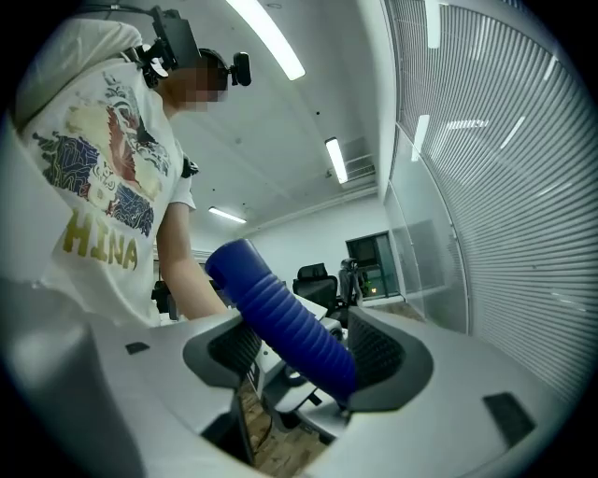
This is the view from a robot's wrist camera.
Operator: Looking at this photo, what's the depth of the spot at pixel (236, 128)?
Robot: 2.05 meters
Operator: How far does the camera sit from the spot at pixel (273, 138)?
Robot: 2.45 meters
Operator: I'd like to know which is nearer the camera: the spot at pixel (192, 127) or the spot at pixel (201, 147).
Robot: the spot at pixel (192, 127)
Operator: How distant is the spot at pixel (339, 191) from the spot at pixel (236, 128)?
Robot: 3.07 meters
Operator: I'd like to know which is nearer the camera: the spot at pixel (313, 298) or the spot at pixel (339, 191).
Robot: the spot at pixel (313, 298)
Operator: For this image, determine the depth of the spot at pixel (231, 117).
Robot: 1.82 meters
Operator: I need the actual distance from the spot at pixel (273, 138) to the spot at pixel (201, 147), not the on-screen one.
Robot: 1.45 meters
